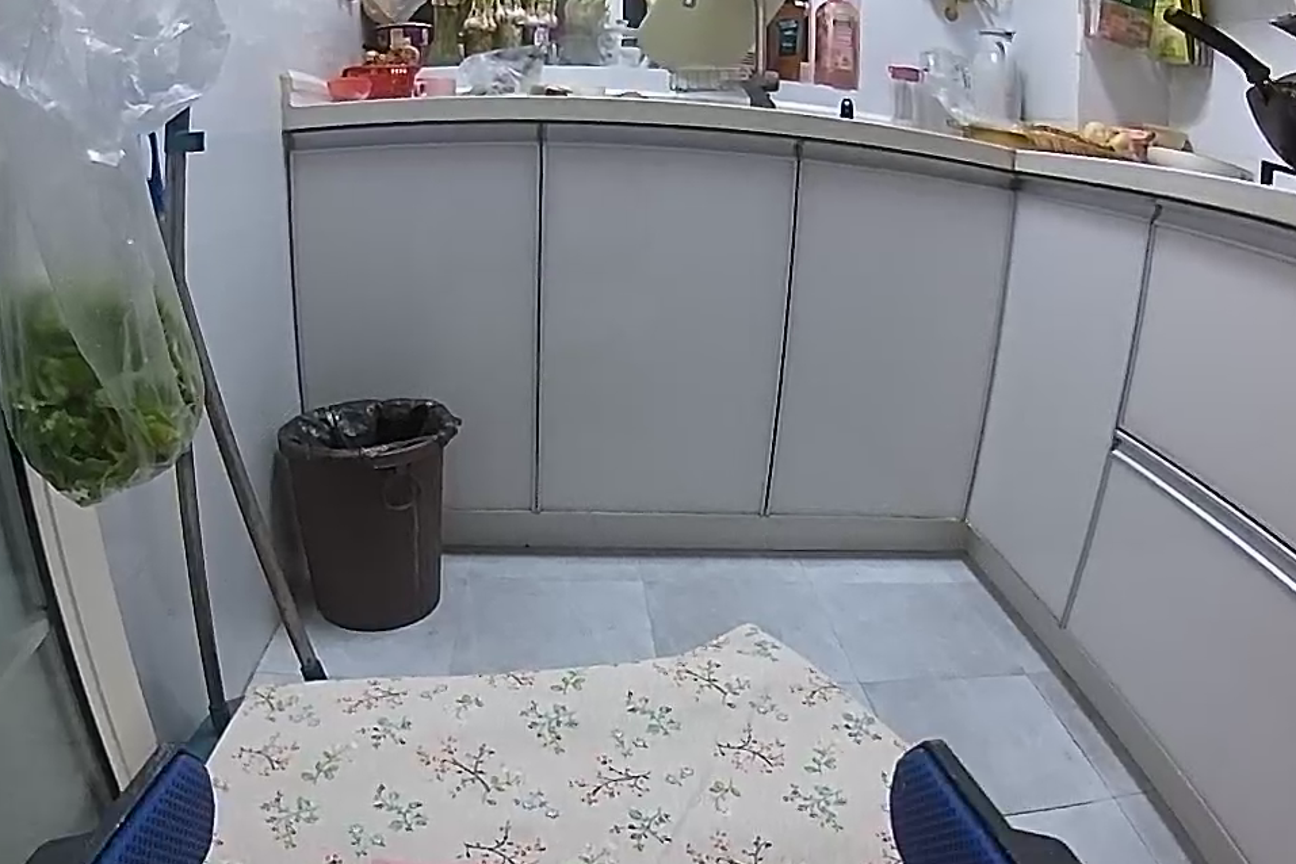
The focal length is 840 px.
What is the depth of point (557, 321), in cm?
131.6
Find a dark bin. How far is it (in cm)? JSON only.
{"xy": [366, 511], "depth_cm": 117.8}
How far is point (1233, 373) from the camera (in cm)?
72.9
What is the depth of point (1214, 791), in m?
0.73
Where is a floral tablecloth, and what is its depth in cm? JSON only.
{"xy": [503, 761], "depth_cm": 61.3}
